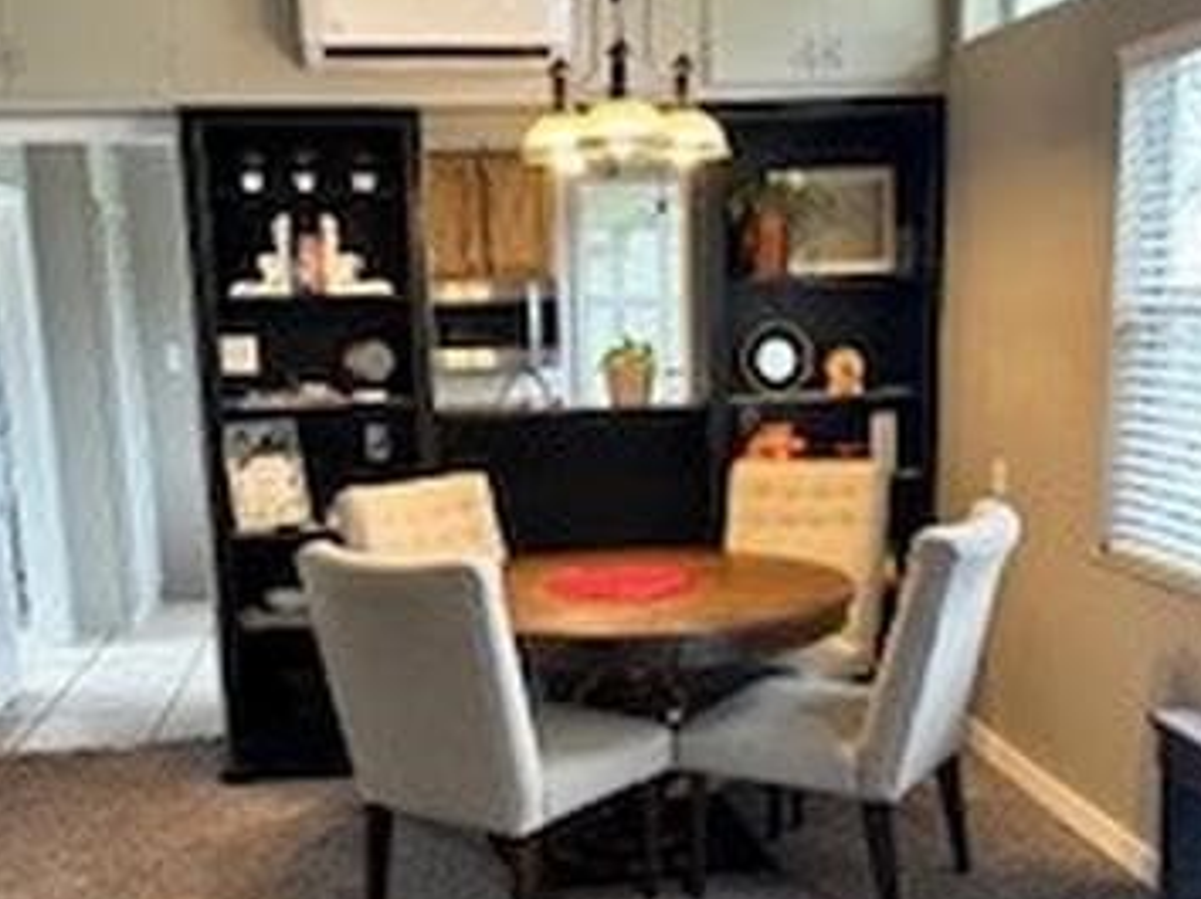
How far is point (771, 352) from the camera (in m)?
5.16
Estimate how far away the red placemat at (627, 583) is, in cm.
403.5
